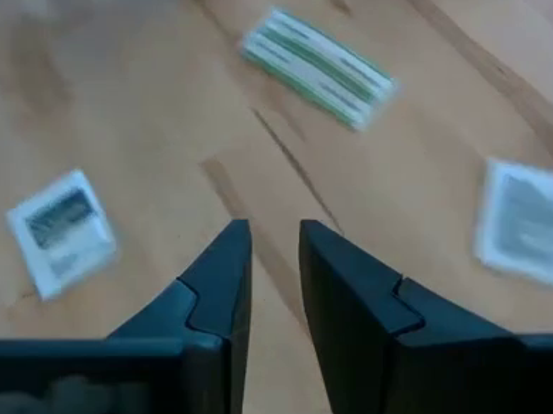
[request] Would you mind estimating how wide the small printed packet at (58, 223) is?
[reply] about 5.1 cm
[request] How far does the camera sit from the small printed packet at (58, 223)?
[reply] about 25.8 cm
